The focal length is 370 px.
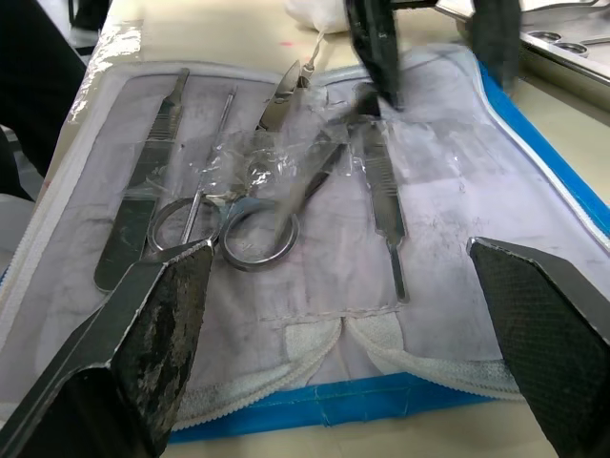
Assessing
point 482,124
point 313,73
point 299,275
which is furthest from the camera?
point 313,73

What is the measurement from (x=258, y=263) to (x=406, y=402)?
0.049 m

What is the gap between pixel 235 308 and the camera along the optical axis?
0.311 ft

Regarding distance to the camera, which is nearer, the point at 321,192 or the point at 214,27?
the point at 321,192

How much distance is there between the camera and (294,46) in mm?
223

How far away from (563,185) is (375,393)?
0.295 feet

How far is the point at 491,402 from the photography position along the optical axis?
0.262 ft

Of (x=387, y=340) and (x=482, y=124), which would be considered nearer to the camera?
(x=387, y=340)

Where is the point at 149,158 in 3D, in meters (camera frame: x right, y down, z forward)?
(-0.056, -0.023, 0.132)

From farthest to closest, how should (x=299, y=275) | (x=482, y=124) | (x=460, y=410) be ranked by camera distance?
(x=482, y=124), (x=299, y=275), (x=460, y=410)

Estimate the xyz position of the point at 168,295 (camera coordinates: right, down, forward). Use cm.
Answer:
(-2.7, 1.4, 7.2)

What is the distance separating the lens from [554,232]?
4.24 inches

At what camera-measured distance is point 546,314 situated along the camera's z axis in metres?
0.069

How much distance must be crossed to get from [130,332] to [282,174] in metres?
0.078

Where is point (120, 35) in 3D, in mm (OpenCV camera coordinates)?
(-124, -125, 246)

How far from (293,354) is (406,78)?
132 millimetres

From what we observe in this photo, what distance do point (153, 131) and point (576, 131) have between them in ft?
0.558

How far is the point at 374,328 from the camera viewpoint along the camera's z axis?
0.297 ft

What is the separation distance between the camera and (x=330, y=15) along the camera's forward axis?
0.225m

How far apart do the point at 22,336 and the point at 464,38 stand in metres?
0.237

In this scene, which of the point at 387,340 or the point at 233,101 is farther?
the point at 233,101

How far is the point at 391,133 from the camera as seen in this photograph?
14.0 centimetres

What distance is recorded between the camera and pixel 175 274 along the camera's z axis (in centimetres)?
7.7
